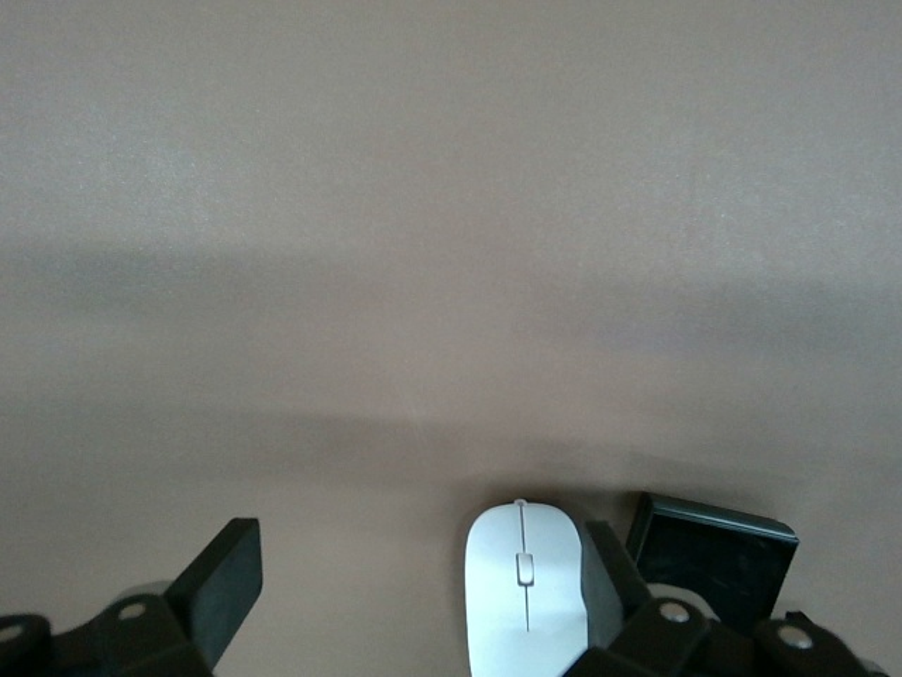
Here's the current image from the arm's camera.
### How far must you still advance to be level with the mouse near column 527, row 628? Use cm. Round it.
Approx. 8 centimetres

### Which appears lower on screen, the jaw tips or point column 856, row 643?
Point column 856, row 643

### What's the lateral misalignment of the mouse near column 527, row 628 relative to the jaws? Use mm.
Right 44 millimetres

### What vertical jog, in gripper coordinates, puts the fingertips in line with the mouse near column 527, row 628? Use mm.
Down 76 millimetres

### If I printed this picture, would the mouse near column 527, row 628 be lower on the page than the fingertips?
Yes

